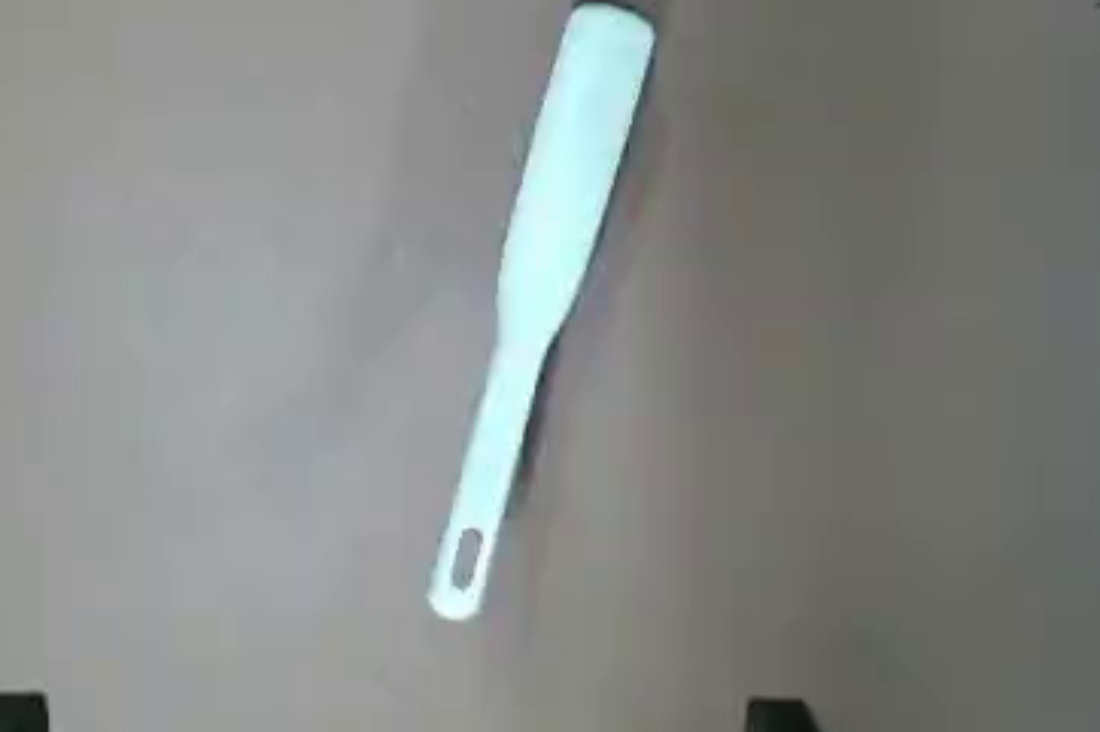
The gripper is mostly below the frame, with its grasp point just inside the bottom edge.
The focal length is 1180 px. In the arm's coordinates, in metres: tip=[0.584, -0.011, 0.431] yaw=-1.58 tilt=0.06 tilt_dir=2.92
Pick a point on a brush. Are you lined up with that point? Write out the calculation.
Brush: pixel (524, 302)
Going straight down, the gripper lands at: (476, 277)
Offset right in the image ≈ 0.022 m
Offset up in the image ≈ -0.004 m
Image right, in the arm's axes = (cos(yaw), sin(yaw)) = (cos(-1.58), sin(-1.58)) = (-0.009, -1.000)
Image up, in the arm's axes = (-sin(yaw), cos(yaw)) = (1.000, -0.009)
Move = offset right * image right + offset up * image up = 0.022 * (-0.009, -1.000) + (-0.004) * (1.000, -0.009) = (-0.004, -0.022) m
Goal = tip + move = (0.584, -0.011) + (-0.004, -0.022) = (0.580, -0.033) m
Length of the move = sqrt((-0.004)^2 + (-0.022)^2) = 0.022 m
Lined up (within 0.02 m)? 0.022 >= 0.02, so no
